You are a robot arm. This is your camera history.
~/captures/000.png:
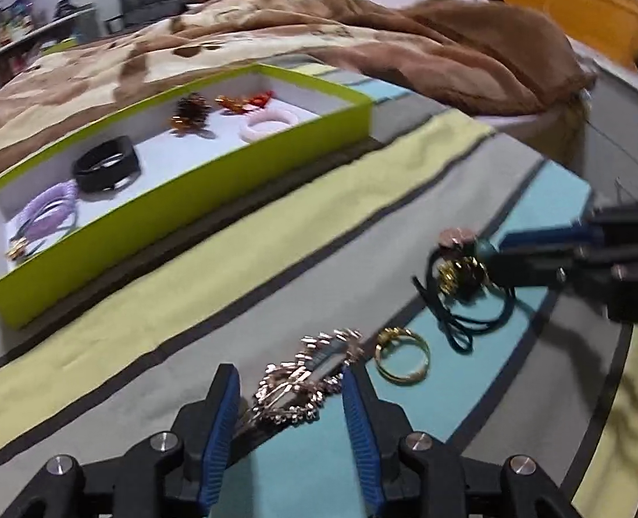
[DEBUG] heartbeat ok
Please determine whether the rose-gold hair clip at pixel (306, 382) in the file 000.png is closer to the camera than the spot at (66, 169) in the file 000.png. yes
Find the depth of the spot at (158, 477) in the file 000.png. about 0.060 meters
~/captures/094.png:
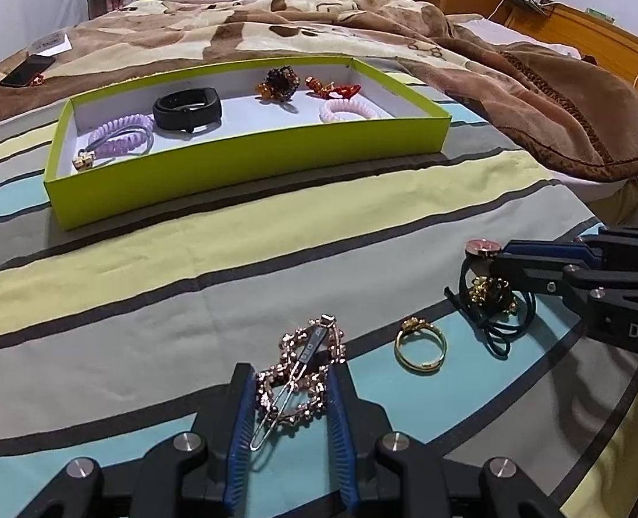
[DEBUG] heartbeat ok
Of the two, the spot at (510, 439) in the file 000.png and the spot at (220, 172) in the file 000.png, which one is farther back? the spot at (220, 172) in the file 000.png
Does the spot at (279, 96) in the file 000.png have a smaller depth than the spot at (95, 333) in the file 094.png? no
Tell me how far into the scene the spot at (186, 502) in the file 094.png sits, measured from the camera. about 0.058 meters
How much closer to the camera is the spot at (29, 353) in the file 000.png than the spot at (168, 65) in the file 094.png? 0.402 meters
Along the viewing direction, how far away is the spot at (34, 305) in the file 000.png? about 0.140 meters
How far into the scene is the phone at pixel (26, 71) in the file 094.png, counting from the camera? about 0.523 meters
